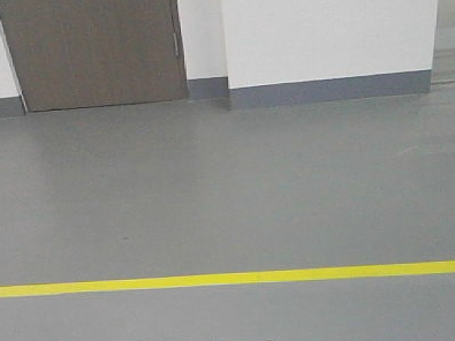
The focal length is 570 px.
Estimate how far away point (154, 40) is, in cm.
298.2
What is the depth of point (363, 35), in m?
2.65
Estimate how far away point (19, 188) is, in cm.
238.7
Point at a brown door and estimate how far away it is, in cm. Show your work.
Pixel: (92, 44)
Edges: (10, 49), (179, 36)
Apparent size = sqrt((179 - 10)**2 + (49 - 36)**2) = 169 px
True size ~ 91.3 cm
Distance from the camera = focal length * true size / apparent size = 570 * 91.3 / 169 = 307.9 cm
